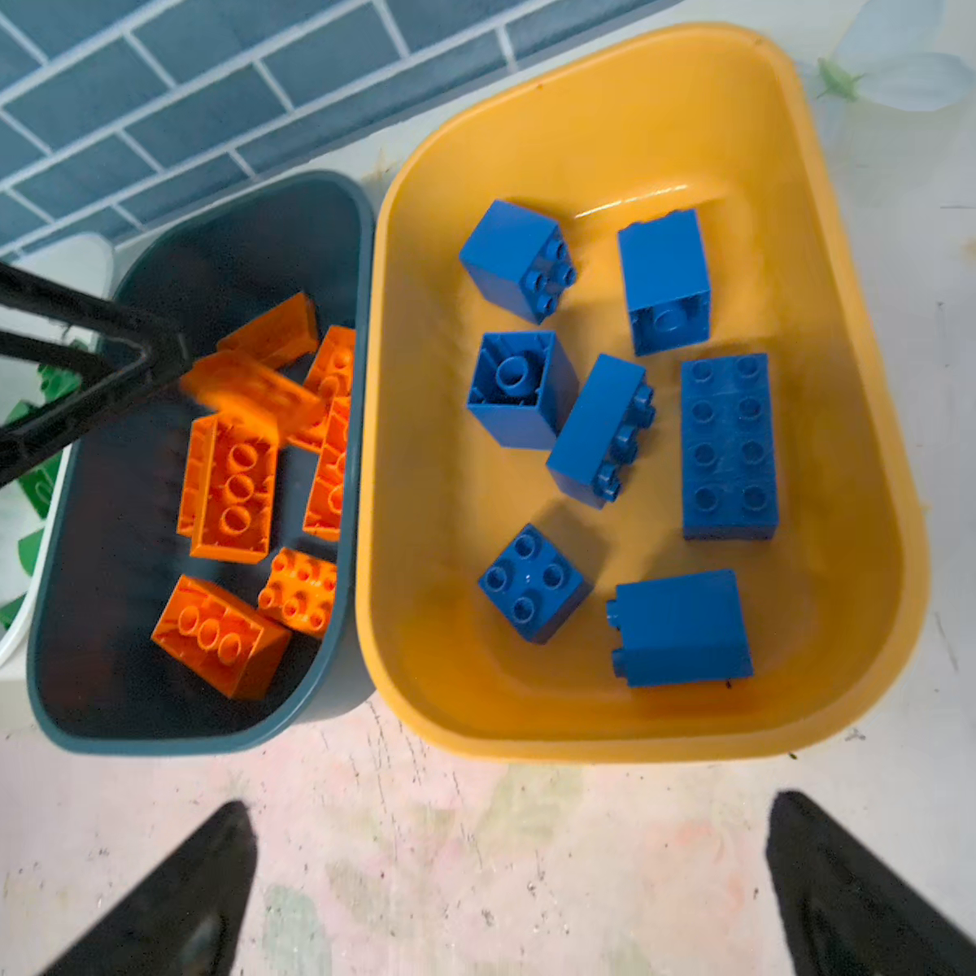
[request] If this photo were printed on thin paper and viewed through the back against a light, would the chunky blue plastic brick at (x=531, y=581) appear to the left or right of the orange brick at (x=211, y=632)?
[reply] left
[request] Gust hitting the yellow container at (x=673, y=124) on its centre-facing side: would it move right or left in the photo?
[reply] right
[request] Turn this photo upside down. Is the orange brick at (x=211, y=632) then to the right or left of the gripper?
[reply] right
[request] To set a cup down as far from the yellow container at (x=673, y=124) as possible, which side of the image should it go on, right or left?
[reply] left
